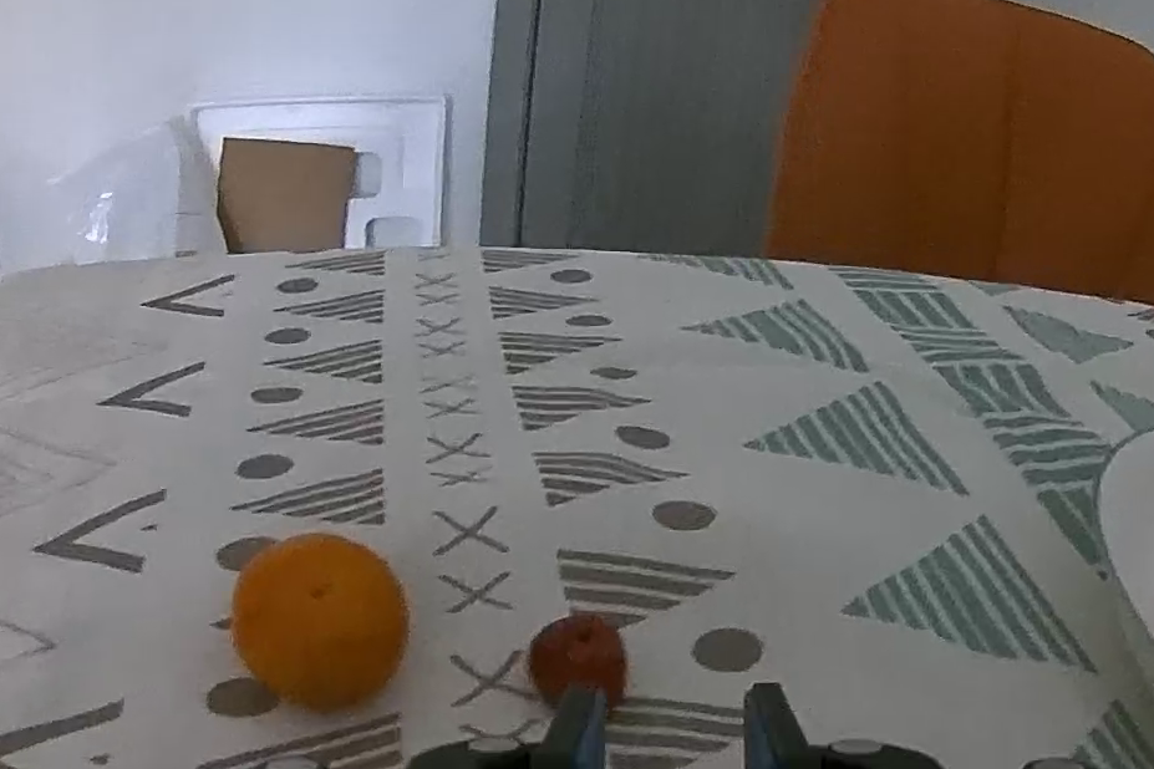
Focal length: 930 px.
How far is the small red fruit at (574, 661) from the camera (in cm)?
21.8
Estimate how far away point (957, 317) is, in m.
0.444
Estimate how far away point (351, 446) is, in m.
0.287
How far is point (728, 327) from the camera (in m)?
0.389
